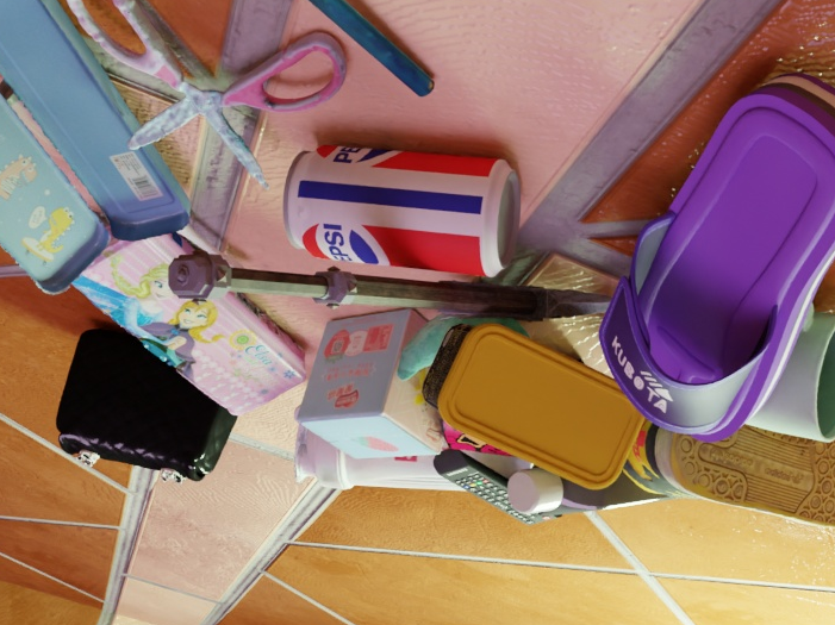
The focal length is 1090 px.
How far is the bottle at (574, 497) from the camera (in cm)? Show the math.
Edges: (507, 495), (667, 496)
Physical span across the view ~ 13.7 cm
Span in the image = sqrt((667 - 507)**2 + (496 - 495)**2) = 160 px
Distance from the camera = focal length * physical span / span in the image = 1090 * 13.7 / 160 = 93.3 cm
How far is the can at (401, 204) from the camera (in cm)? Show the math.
Edges: (283, 194), (518, 221)
Physical span across the view ~ 14.4 cm
Span in the image = sqrt((518 - 283)**2 + (221 - 194)**2) = 237 px
Distance from the camera = focal length * physical span / span in the image = 1090 * 14.4 / 237 = 66.2 cm
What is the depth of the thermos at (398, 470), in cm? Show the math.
Edges: (297, 432), (530, 467)
Physical span across the view ~ 21.5 cm
Span in the image = sqrt((530 - 297)**2 + (467 - 432)**2) = 236 px
Distance from the camera = focal length * physical span / span in the image = 1090 * 21.5 / 236 = 99.3 cm
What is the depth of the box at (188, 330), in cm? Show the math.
Edges: (108, 247), (274, 398)
Physical span across the view ~ 18.4 cm
Span in the image = sqrt((274 - 108)**2 + (398 - 247)**2) = 224 px
Distance from the camera = focal length * physical span / span in the image = 1090 * 18.4 / 224 = 89.5 cm
